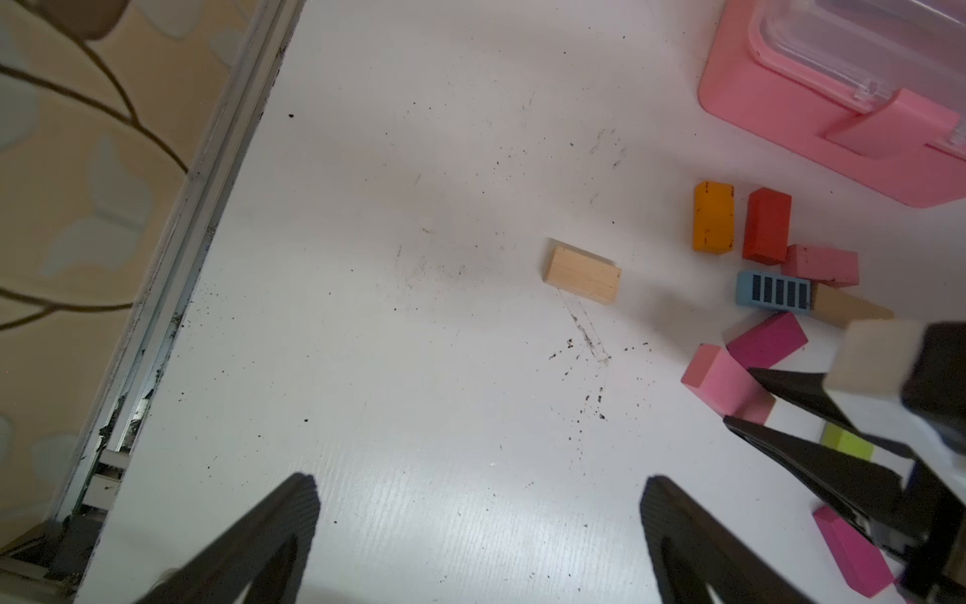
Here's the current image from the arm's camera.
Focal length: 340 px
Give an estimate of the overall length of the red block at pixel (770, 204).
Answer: It's 2.5 inches long.
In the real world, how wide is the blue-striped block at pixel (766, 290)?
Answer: Close to 1.2 inches.
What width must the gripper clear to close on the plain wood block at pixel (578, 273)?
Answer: Around 1.2 inches across.
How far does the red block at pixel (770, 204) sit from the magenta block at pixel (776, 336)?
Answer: My estimate is 4.3 inches.
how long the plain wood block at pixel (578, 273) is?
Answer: 2.3 inches.
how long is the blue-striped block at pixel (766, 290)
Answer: Approximately 2.4 inches.
